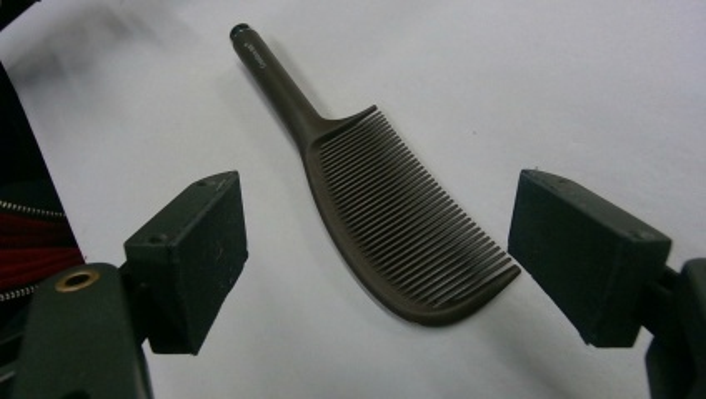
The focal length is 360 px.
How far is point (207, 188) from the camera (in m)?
0.091
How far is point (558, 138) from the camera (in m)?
0.152
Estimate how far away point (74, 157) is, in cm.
26.0
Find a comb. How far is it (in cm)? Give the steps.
Pixel: (385, 205)
Endpoints: (316, 204), (397, 133)
Apparent size = √((397 − 316)² + (204 − 133)²) = 108 px
Physical size ≈ 5.3 cm
Distance = focal length × physical size ÷ apparent size = 360 × 5.3 ÷ 108 = 17.7 cm
